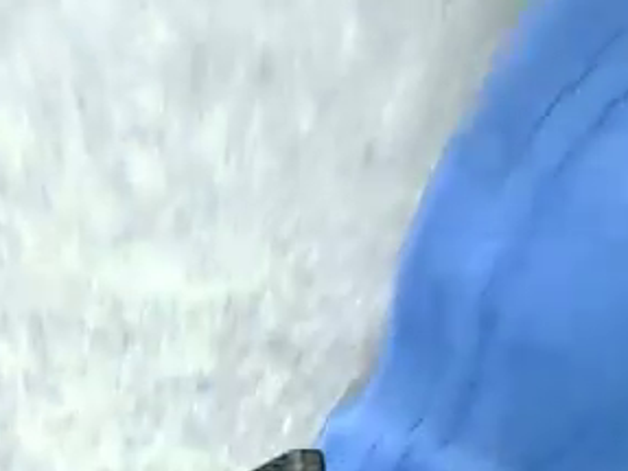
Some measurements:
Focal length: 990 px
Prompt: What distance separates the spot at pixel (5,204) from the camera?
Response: 6.7 inches

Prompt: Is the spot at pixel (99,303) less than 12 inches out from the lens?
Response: yes

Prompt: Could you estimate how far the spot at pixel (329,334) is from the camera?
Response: 6.9 inches

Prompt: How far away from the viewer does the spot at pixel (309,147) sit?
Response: 6.2 inches

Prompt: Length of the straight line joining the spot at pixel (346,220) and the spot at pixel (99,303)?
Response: 1.9 inches

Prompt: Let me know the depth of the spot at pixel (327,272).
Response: 6.7 inches

